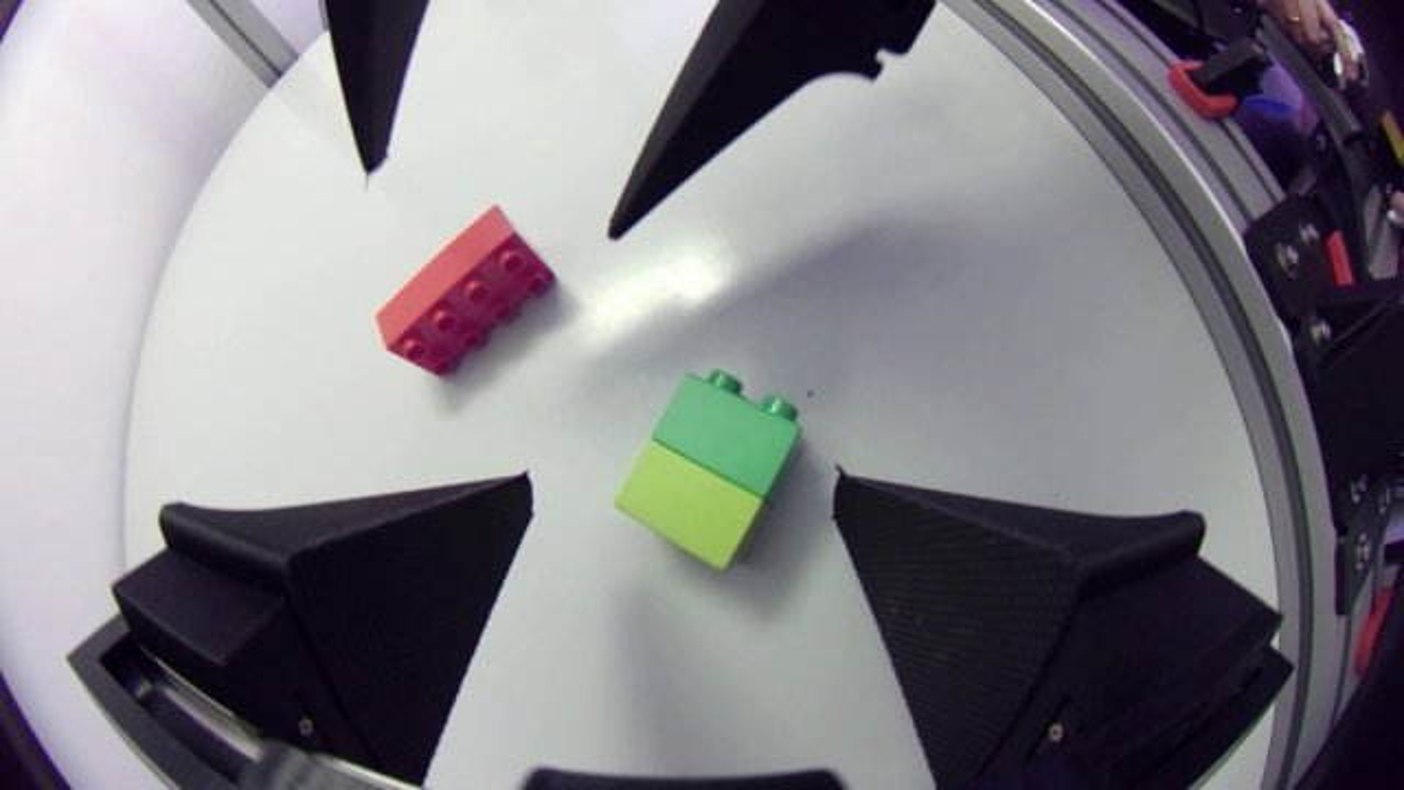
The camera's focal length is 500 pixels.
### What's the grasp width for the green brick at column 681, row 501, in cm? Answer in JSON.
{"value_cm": 1.8}

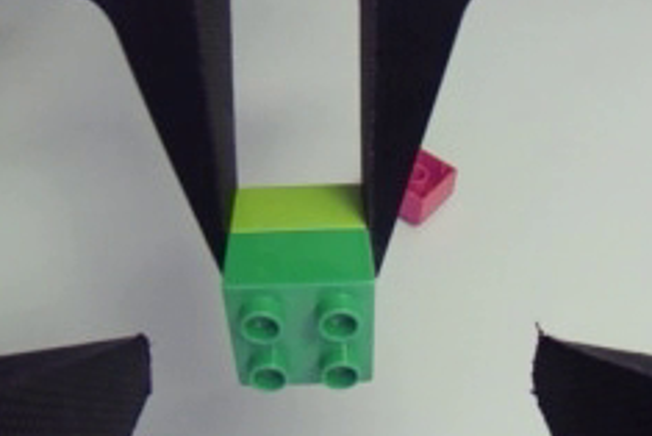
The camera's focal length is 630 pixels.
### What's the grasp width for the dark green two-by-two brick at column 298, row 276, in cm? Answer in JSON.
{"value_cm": 3.0}

